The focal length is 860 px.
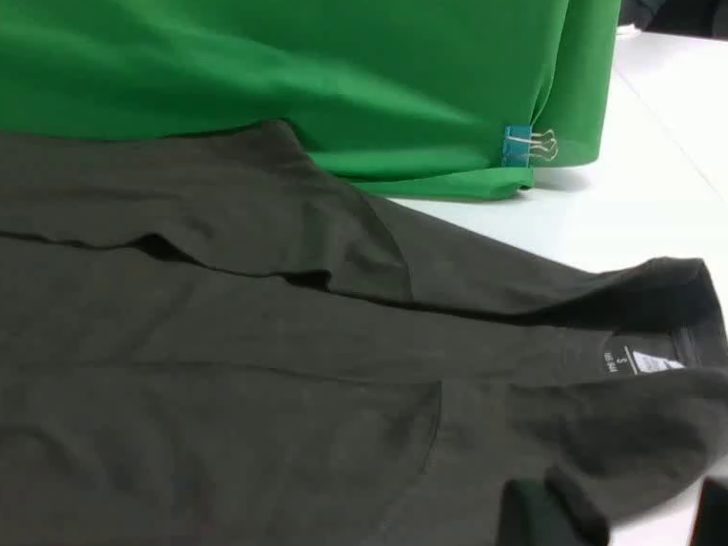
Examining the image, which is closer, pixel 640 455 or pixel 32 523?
pixel 32 523

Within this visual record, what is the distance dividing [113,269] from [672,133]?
583 millimetres

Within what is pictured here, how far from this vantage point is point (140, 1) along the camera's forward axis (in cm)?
63.9

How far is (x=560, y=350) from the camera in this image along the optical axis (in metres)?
0.481

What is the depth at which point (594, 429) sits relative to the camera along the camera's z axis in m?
0.409

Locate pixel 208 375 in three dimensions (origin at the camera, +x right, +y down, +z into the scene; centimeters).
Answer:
(-7.7, 5.1, 42.4)

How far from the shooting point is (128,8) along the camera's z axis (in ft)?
2.097

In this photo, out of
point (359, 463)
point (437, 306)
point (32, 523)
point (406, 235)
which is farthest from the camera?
point (406, 235)

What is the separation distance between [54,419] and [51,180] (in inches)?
11.14

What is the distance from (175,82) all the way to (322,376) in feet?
1.055

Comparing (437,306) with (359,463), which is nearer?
(359,463)

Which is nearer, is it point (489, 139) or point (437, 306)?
point (437, 306)

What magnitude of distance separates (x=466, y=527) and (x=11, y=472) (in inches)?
7.52

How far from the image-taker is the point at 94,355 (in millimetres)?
431

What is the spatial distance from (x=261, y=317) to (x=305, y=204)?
15.4 cm

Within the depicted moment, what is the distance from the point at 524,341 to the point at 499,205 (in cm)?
19.9

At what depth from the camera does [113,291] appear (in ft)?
1.603

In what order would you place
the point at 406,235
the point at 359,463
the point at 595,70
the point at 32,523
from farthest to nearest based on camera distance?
the point at 595,70 > the point at 406,235 > the point at 359,463 > the point at 32,523

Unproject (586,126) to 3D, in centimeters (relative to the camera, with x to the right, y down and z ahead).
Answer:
(17.1, -11.3, 68.8)

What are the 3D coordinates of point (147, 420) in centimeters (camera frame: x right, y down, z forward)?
(-9.9, 6.8, 38.8)

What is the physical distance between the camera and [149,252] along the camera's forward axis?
544mm

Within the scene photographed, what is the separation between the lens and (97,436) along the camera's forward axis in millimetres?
375

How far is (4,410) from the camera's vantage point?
0.382 metres
